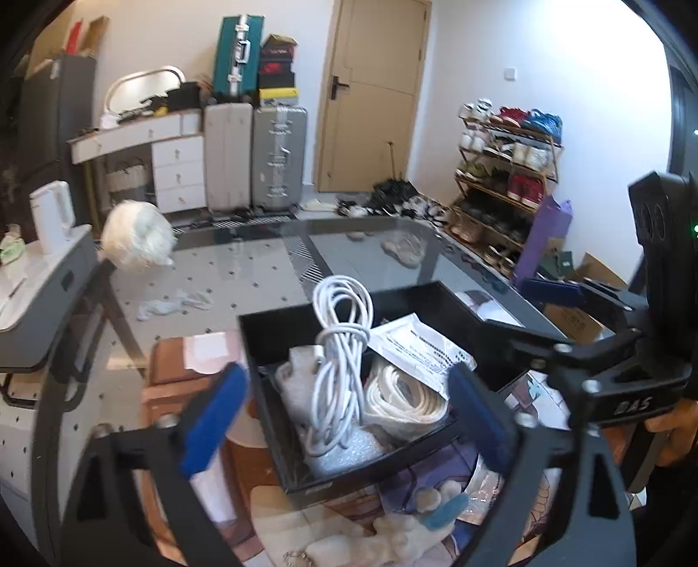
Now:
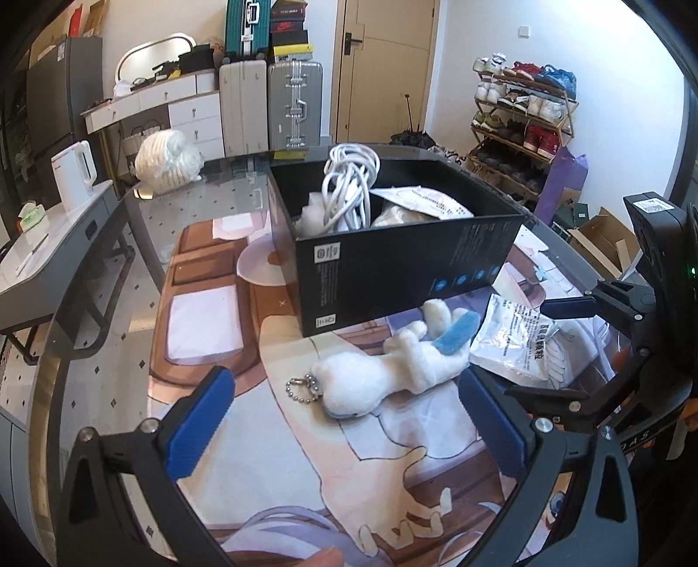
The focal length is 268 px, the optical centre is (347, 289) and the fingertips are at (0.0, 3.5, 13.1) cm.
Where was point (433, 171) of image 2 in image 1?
[430, 296]
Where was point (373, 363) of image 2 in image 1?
[365, 552]
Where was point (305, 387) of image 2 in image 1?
[301, 560]
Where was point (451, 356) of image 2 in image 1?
[438, 530]
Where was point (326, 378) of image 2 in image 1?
[323, 564]
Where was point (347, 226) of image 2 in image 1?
[340, 451]
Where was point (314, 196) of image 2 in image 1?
[296, 354]
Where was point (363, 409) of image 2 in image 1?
out of view
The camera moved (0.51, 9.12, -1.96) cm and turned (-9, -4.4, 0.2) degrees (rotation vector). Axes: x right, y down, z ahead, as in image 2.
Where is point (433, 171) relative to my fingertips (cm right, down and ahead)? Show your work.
Same point in image 1: (430, 296)
Lens distortion: too large to triangulate
Estimated depth ~ 24.9 cm
Right of the camera ~ 9.0 cm
Down from the camera ~ -12.3 cm
From the fingertips = (right, down, depth) - fingertips = (9.0, -12.3, 24.9) - (0.0, 3.5, 13.1) = (9.0, -15.8, 11.8) cm
Between the fingers? no
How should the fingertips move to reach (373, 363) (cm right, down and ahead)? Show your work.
Same point in image 1: (365, 552)
Lens distortion: too large to triangulate
Estimated depth ~ 13.4 cm
Right of the camera = (x - centre x) * depth / focal length = (373 - 347) * 13.4 / 268 = 1.3 cm
Down from the camera = (y - centre y) * depth / focal length = (363 - 289) * 13.4 / 268 = 3.7 cm
From the fingertips = (right, down, depth) - fingertips = (1.3, 3.7, 13.4) - (0.0, 3.5, 13.1) = (1.3, 0.2, 0.3) cm
Between the fingers? yes
